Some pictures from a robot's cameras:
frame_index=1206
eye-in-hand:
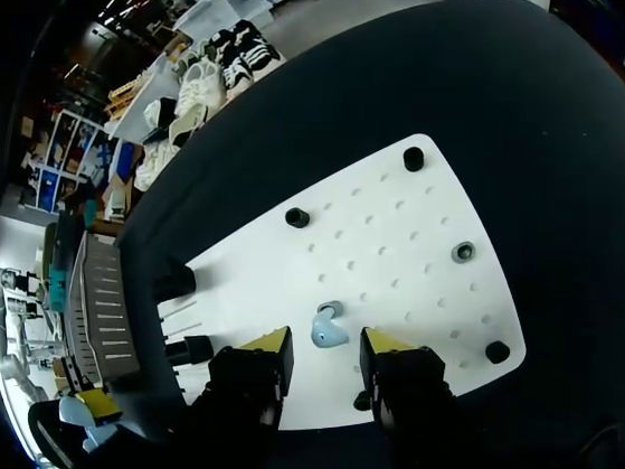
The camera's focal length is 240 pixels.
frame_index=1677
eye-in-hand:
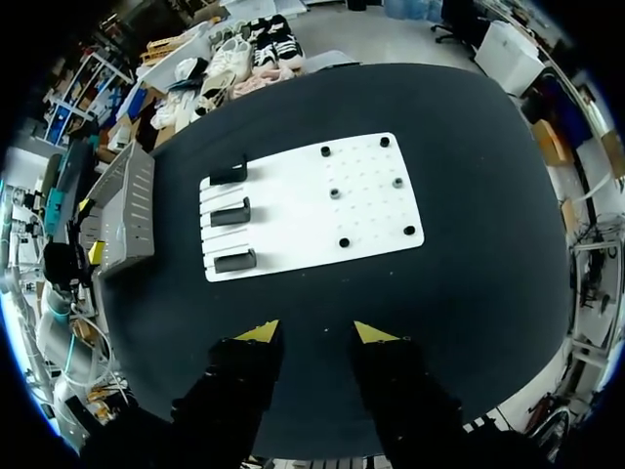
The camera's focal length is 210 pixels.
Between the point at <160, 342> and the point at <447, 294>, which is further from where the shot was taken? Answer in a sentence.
I think the point at <160, 342>.
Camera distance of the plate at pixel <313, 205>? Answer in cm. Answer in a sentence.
It's 25.2 centimeters away.
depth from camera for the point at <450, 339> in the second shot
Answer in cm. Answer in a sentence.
The camera is 22.2 centimeters from the point at <450, 339> in the second shot.
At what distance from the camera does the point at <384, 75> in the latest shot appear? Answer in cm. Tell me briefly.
26.0 centimeters from the camera.
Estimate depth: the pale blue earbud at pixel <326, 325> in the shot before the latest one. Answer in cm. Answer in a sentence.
That's 10.4 centimeters.
